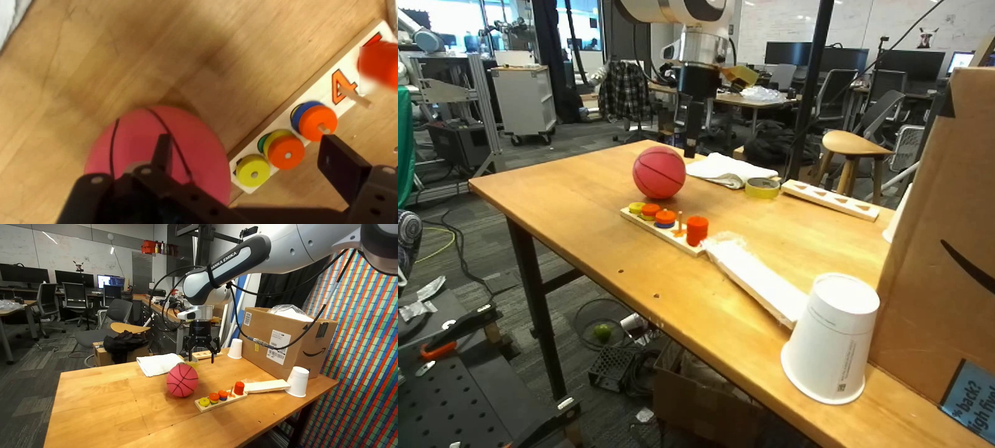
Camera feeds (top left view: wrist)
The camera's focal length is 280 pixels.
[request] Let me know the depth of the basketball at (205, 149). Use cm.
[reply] 20.2 cm
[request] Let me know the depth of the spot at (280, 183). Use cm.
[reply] 33.8 cm
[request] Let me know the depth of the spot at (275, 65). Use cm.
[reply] 27.0 cm
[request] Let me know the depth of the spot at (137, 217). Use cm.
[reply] 11.6 cm
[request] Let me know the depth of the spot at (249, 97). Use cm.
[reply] 28.0 cm
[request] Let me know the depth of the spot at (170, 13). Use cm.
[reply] 23.3 cm
